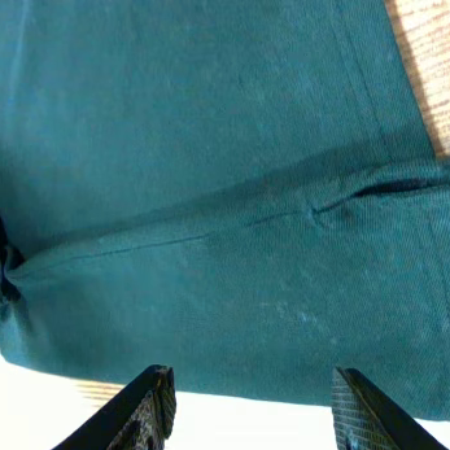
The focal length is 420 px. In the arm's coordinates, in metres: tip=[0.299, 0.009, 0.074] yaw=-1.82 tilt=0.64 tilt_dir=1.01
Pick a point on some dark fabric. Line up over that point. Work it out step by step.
Dark fabric: at (244, 237)
Where the gripper would land: (382, 280)
Gap right in the picture ≈ -0.068 m
Gap up in the picture ≈ 0.007 m
Picture right, in the arm's axes = (cos(yaw), sin(yaw)) = (cos(-1.82), sin(-1.82)) = (-0.247, -0.969)
Picture up, in the arm's axes = (-sin(yaw), cos(yaw)) = (0.969, -0.247)
Move = gap right × picture right + gap up × picture up = -0.068 × (-0.247, -0.969) + 0.007 × (0.969, -0.247) = (0.024, 0.064) m
New position = tip + move = (0.299, 0.009) + (0.024, 0.064) = (0.323, 0.073) m
Length of the move = √(0.024² + 0.064²) = 0.068 m
Lined up to begin with (within 0.02 m)? 0.068 ≥ 0.02, so no
